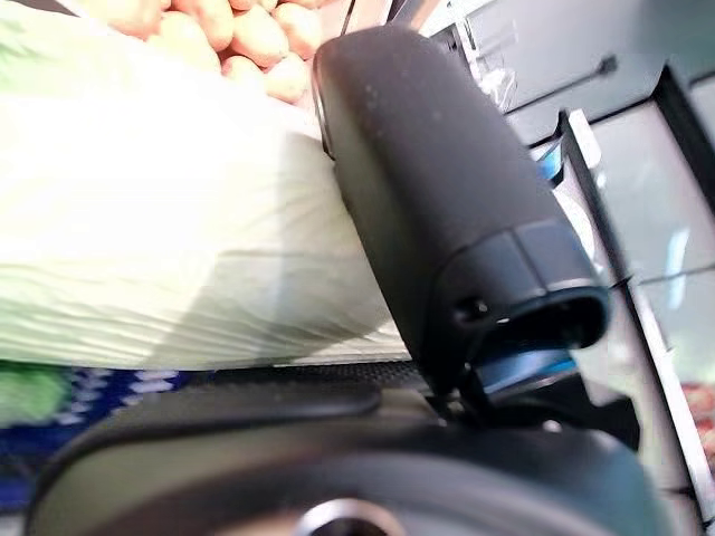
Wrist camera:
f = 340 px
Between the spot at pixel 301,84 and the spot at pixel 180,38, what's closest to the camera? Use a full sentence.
From the camera's viewpoint, the closer of the spot at pixel 301,84 and the spot at pixel 180,38 is the spot at pixel 180,38.
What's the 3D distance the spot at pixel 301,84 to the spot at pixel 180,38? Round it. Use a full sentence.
The actual distance between the spot at pixel 301,84 and the spot at pixel 180,38 is close to 0.14 m.
